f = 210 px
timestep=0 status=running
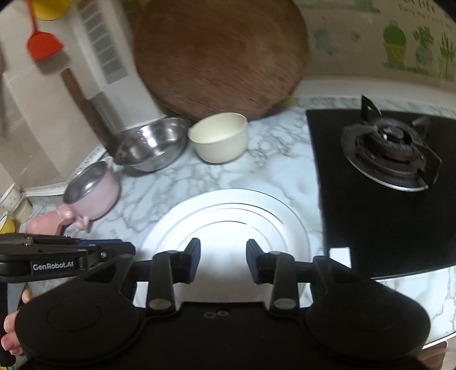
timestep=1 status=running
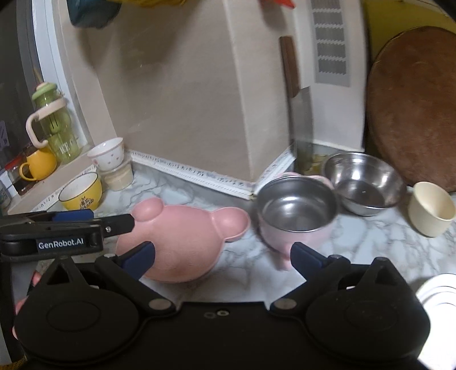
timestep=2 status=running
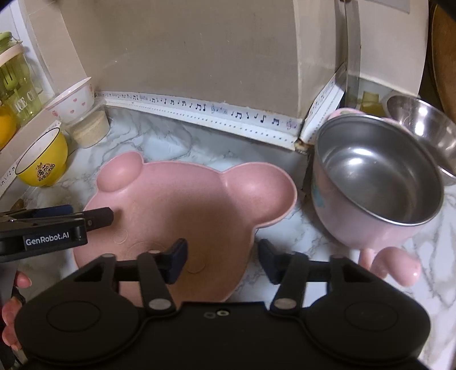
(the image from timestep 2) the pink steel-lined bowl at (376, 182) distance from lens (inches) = 6.7
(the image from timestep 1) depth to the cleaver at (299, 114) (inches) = 14.9
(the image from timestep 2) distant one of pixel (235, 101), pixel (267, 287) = pixel (235, 101)
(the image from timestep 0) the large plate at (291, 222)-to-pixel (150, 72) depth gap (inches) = 7.0
